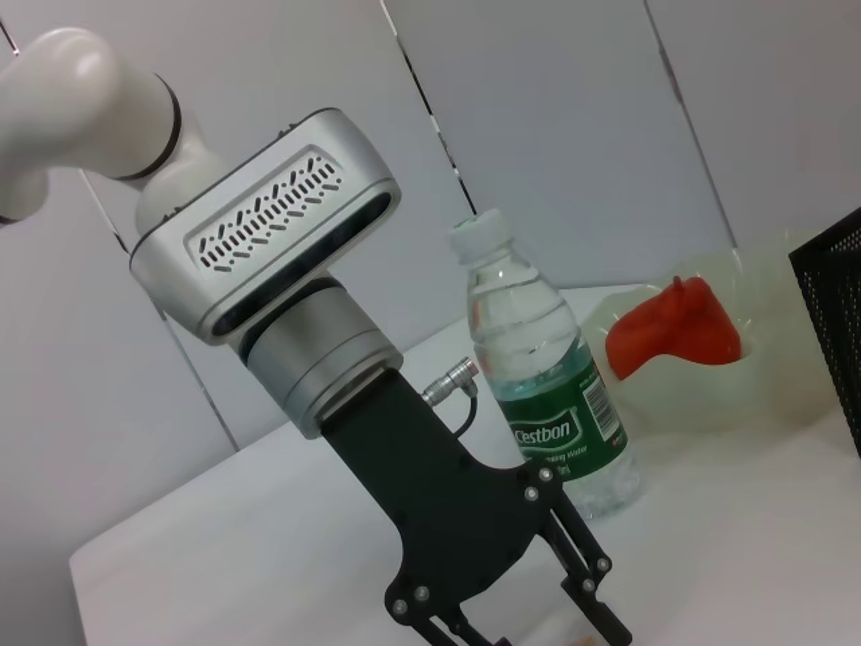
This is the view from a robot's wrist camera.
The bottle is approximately 6.0 centimetres in width.
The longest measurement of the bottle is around 18.0 centimetres.
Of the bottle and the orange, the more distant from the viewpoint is the orange.
